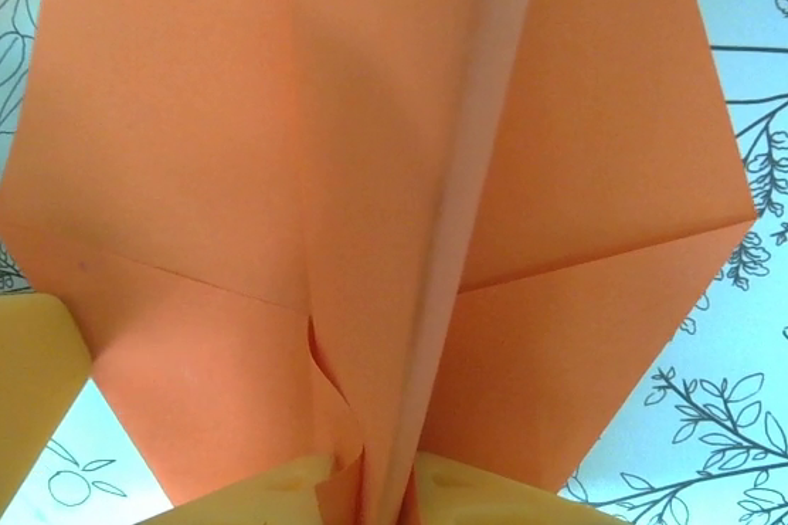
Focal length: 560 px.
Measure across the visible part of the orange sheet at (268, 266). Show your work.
Actual size ≈ 11.5 cm
Edges: (23, 266), (717, 266)
Apparent size = 717 - 23 = 694 px
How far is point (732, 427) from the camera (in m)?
0.09
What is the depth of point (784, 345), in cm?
8.9
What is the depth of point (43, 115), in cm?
8.9
